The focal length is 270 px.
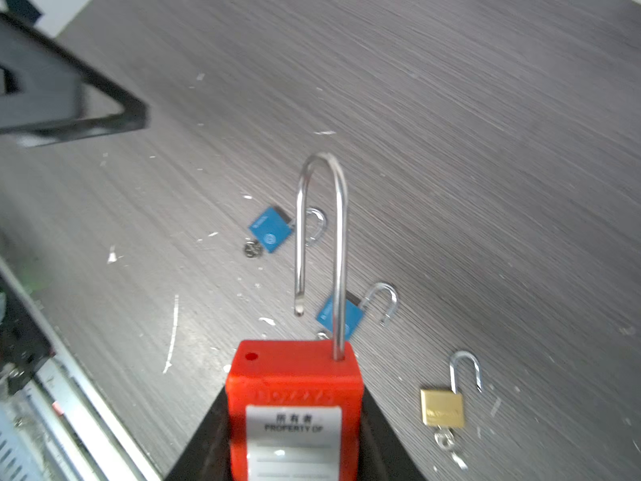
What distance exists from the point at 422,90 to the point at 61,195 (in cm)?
47.2

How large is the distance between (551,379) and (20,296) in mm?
584

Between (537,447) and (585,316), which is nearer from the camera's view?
(537,447)

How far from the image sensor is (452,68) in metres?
0.340

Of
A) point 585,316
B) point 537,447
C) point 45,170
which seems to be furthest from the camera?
point 45,170

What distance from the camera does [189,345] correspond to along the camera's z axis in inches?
11.04

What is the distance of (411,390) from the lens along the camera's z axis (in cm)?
26.8

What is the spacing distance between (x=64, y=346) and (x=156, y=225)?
167mm

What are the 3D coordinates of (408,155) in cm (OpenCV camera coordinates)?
(9.8, -9.0, 31.9)

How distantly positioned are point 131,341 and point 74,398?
0.277 feet

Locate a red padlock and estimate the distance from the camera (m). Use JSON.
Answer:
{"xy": [295, 400], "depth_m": 0.073}

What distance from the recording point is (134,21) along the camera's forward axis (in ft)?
1.230

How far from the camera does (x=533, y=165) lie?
313 mm

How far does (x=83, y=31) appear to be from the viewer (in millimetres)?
376

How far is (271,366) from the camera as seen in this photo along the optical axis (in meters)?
0.078

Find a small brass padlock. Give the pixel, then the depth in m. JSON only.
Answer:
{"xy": [442, 408], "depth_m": 0.256}

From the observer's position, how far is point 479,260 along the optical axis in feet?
0.961

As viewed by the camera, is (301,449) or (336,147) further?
(336,147)

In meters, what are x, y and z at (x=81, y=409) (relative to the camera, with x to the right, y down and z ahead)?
(-0.263, 0.174, 0.268)
